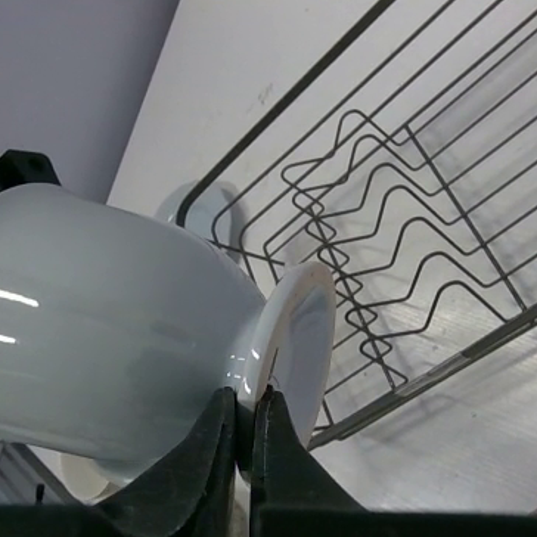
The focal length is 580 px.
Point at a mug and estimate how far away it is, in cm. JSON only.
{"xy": [84, 323], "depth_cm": 15.1}
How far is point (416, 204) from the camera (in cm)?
48.3
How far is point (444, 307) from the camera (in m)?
0.447
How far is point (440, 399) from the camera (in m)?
0.438
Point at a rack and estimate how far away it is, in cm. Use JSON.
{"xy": [530, 143], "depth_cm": 42.9}
